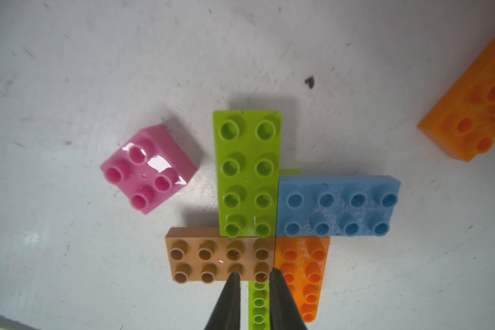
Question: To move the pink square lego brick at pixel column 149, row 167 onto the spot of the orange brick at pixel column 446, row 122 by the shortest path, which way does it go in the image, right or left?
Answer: right

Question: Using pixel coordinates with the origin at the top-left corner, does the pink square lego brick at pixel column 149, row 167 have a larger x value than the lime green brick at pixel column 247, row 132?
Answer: no

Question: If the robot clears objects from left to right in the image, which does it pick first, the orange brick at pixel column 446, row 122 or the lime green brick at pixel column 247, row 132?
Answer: the lime green brick

